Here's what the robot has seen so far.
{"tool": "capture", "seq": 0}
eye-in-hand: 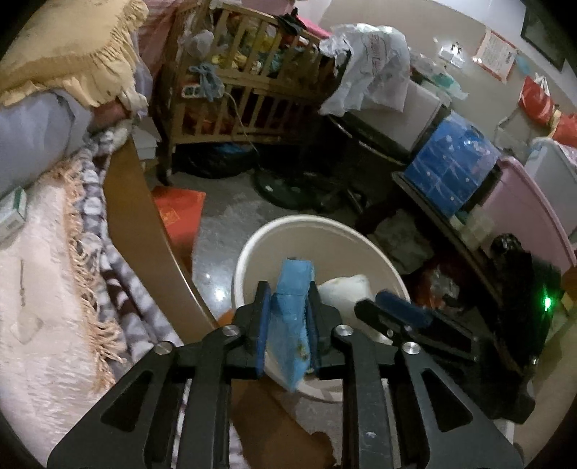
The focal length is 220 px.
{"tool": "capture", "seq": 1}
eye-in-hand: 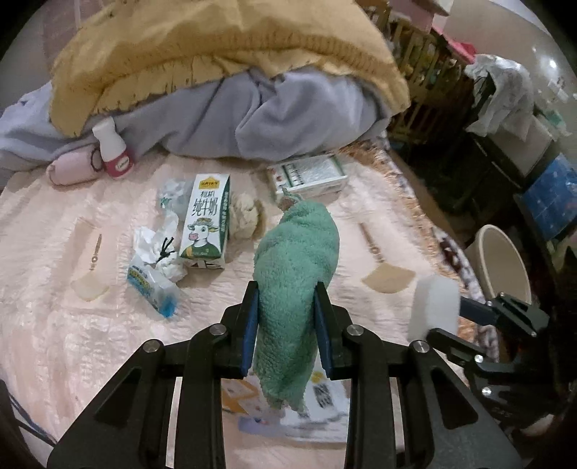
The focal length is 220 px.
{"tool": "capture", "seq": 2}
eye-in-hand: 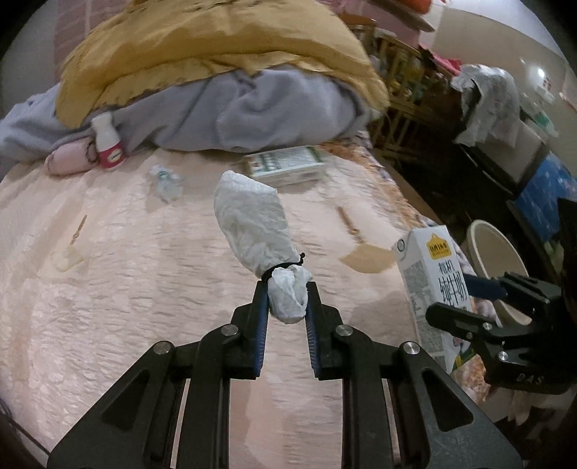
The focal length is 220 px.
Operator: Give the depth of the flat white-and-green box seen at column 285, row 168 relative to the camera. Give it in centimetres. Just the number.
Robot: 28.7
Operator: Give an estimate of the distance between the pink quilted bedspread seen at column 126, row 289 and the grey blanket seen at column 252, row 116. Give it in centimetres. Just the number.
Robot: 25.9
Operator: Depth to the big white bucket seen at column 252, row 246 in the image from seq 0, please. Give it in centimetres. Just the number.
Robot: 26.0
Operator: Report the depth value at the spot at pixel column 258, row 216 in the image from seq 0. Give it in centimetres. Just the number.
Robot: 99.0
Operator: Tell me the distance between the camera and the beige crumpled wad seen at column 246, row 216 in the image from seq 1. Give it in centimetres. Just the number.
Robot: 23.9
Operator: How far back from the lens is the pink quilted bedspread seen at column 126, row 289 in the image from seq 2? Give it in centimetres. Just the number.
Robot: 18.3
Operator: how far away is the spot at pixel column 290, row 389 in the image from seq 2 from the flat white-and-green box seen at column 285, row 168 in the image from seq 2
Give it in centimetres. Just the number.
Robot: 25.3
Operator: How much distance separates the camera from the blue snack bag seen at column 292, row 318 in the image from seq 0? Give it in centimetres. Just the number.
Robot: 11.1
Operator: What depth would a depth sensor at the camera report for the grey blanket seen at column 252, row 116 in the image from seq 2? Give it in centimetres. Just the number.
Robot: 26.3
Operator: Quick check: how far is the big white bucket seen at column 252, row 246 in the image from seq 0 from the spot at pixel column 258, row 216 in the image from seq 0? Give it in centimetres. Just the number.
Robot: 74.2
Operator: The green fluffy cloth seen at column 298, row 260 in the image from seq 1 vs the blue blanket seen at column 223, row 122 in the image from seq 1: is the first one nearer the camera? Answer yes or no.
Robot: yes
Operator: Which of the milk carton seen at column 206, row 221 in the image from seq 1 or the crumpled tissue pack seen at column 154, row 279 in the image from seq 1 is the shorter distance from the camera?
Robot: crumpled tissue pack
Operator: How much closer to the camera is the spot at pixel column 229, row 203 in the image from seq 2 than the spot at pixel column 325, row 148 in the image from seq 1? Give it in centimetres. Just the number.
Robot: 19.0
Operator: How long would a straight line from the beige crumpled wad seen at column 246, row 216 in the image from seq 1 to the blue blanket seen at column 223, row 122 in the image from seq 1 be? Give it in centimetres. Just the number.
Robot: 14.5
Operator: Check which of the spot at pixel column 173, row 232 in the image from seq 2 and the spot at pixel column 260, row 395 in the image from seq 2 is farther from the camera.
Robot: spot at pixel column 173, row 232 in the image from seq 2
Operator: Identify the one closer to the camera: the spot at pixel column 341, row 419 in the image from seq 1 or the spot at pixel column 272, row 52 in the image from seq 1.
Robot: spot at pixel column 341, row 419 in the image from seq 1
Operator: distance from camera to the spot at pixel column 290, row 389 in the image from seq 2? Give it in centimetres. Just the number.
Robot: 14.2
